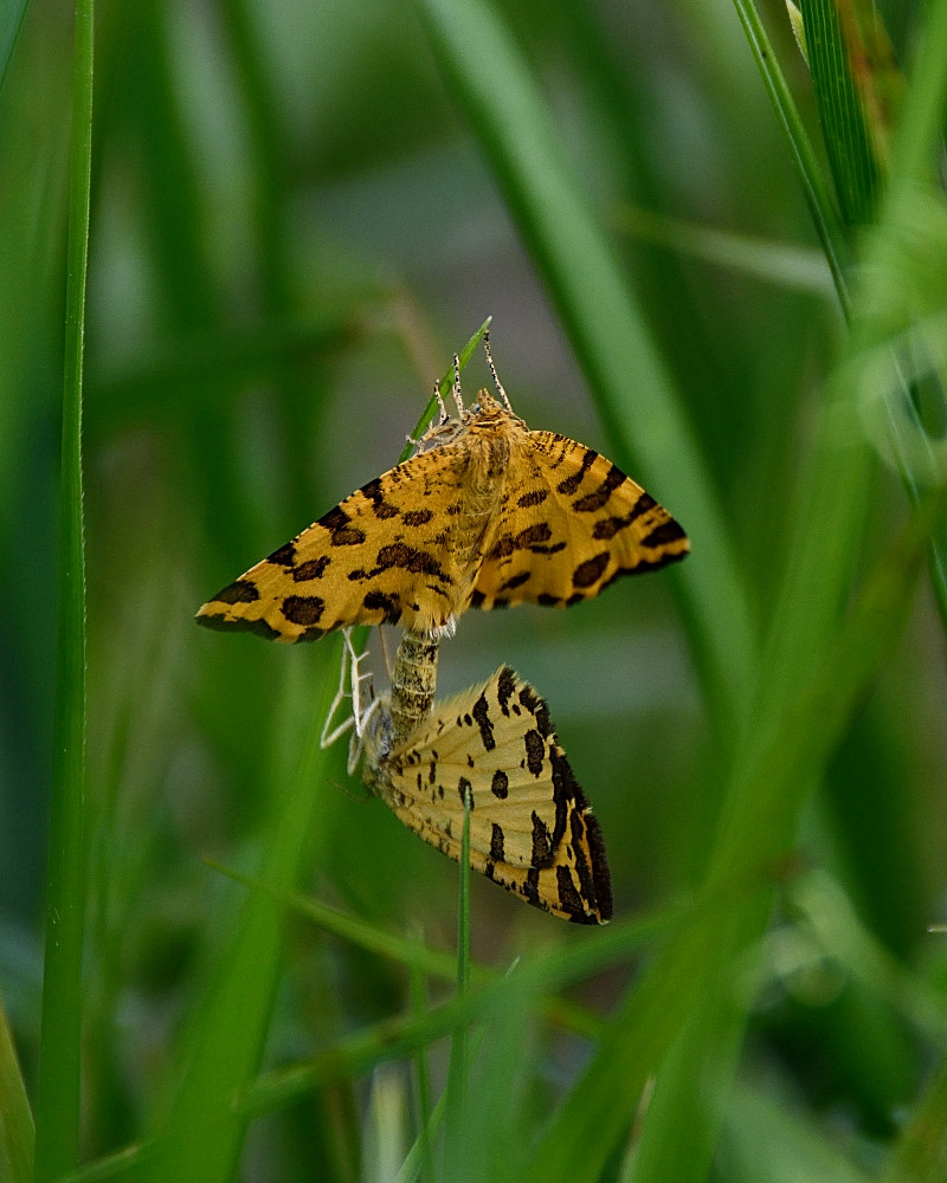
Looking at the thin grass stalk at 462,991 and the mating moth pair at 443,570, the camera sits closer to the thin grass stalk.
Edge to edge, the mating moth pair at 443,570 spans 38 millimetres.
